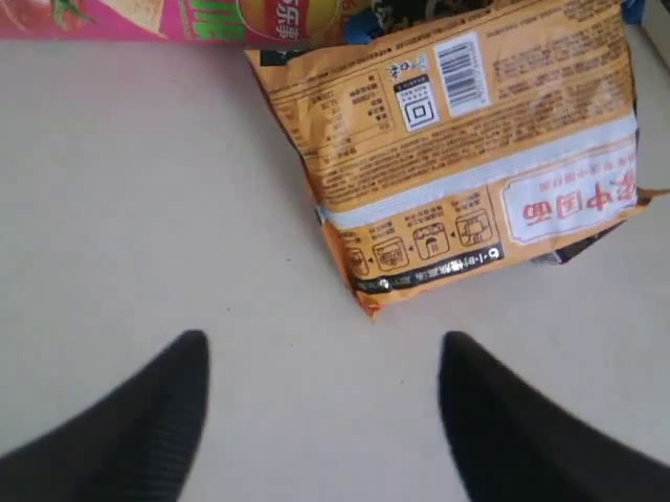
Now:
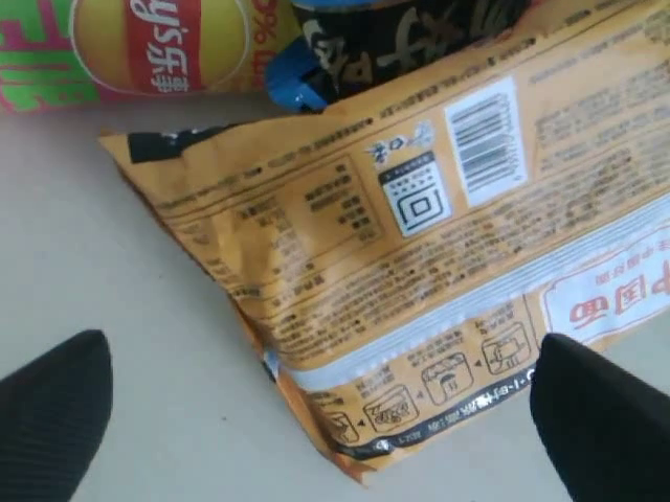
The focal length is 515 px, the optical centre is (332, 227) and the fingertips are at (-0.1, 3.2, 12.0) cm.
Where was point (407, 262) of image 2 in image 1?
[408, 149]
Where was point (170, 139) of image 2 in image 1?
[281, 54]
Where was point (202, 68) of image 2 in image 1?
[308, 22]
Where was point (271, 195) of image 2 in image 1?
[330, 89]
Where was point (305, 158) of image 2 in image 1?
[351, 69]
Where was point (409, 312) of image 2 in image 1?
[407, 183]
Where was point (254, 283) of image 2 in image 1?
[315, 147]
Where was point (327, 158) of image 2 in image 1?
[364, 70]
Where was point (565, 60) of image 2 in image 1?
[510, 24]
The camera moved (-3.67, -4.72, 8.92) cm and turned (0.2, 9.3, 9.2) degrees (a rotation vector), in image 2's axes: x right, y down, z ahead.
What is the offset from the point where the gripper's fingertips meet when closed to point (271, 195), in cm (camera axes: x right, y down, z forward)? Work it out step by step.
In image 1: (330, 89)
Lens distortion: small
Without the rotation = (330, 89) rotated by (-0.2, -9.3, -9.2) degrees = (224, 97)
Parallax in y = 97 - 195 = -98 px
Pixels from centre = 97 - 227 = -130 px
Depth = (focal length × move down - pixels from centre × move ahead) / parallax = (515 × (-4.72) - (-130) × 8.92) / (-98) = (-2430.8 - (-1159.6)) / (-98) = -1271.2 / (-98) = 13.0 cm
Right of the camera = (x - centre x) × depth / focal length = (271 - 332) × 13.0 / 515 = -1.5 cm
Down from the camera = (y - centre y) × depth / focal length = (195 - 227) × 13.0 / 515 = -0.8 cm
From the fingertips = (right, down, depth) - fingertips = (-1.5, -0.8, 13.0) - (-0.1, 3.2, 12.0) = (-1.4, -4.0, 1.0) cm
Between the fingers? no
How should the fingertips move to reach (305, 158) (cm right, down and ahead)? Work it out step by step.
In image 1: (351, 69)
Lens distortion: small
Without the rotation = (351, 69) rotated by (-0.2, -9.3, -9.2) degrees = (242, 75)
Parallax in y = 75 - 158 = -83 px
Pixels from centre = 75 - 227 = -152 px
Depth = (focal length × move down - pixels from centre × move ahead) / parallax = (515 × (-4.72) - (-152) × 8.92) / (-83) = (-2430.8 - (-1355.84)) / (-83) = -1074.96 / (-83) = 13.0 cm
Right of the camera = (x - centre x) × depth / focal length = (305 - 332) × 13.0 / 515 = -0.7 cm
Down from the camera = (y - centre y) × depth / focal length = (158 - 227) × 13.0 / 515 = -1.7 cm
From the fingertips = (right, down, depth) - fingertips = (-0.7, -1.7, 13.0) - (-0.1, 3.2, 12.0) = (-0.6, -4.9, 1.0) cm
Between the fingers? no
